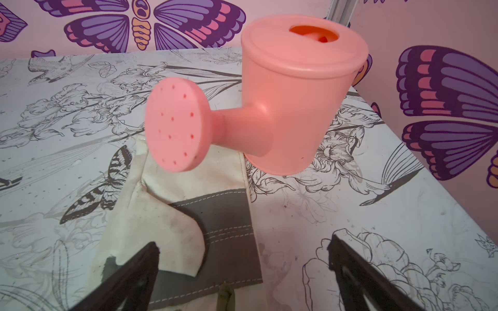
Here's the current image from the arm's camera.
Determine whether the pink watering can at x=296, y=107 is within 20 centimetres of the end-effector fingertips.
yes
